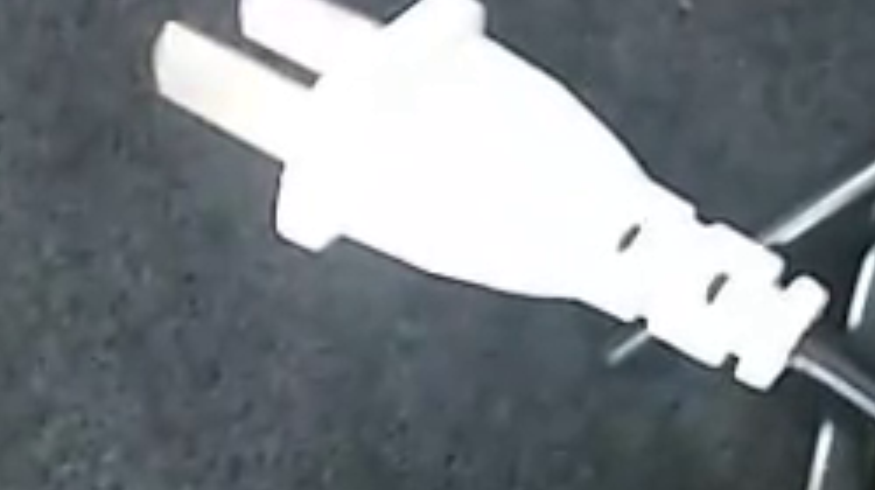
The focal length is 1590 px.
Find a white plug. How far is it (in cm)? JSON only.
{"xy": [435, 152], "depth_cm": 11.8}
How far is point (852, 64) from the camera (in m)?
0.127
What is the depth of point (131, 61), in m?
0.146
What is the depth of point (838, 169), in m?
0.122
